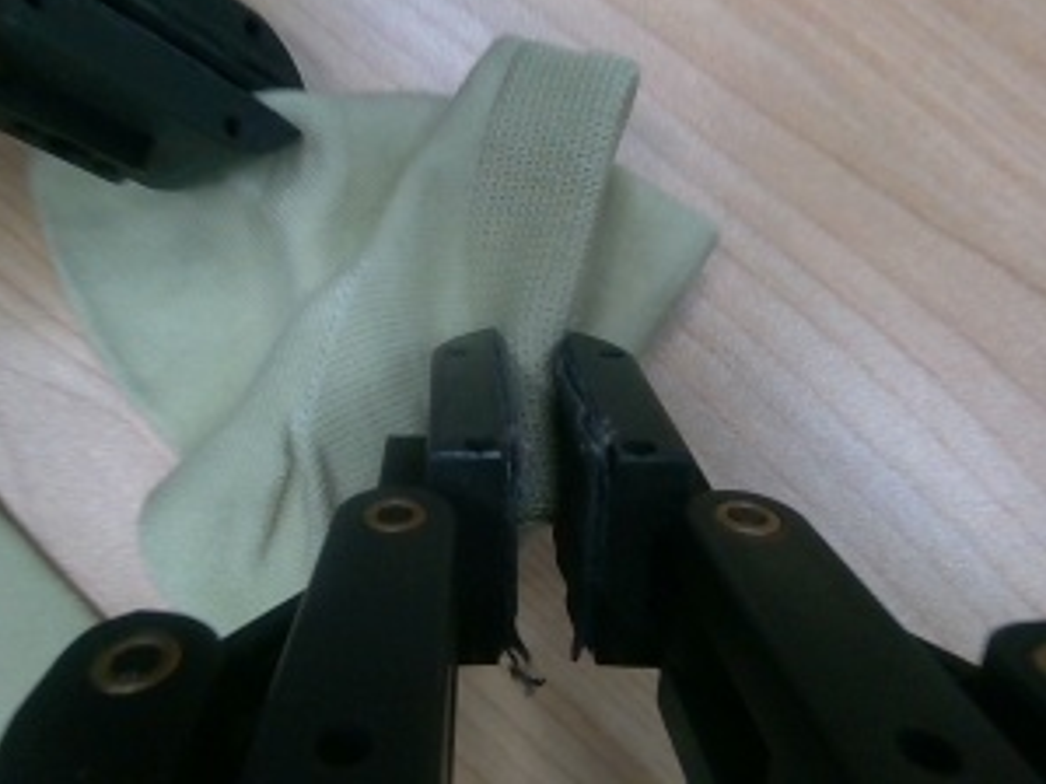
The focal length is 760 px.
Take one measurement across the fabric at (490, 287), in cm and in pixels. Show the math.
True size ~ 8.9 cm
Endpoints: (134, 397), (706, 221)
Apparent size = sqrt((706 - 134)**2 + (397 - 221)**2) = 598 px
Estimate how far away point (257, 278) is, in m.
0.105
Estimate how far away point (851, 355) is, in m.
0.122
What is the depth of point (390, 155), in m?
0.099
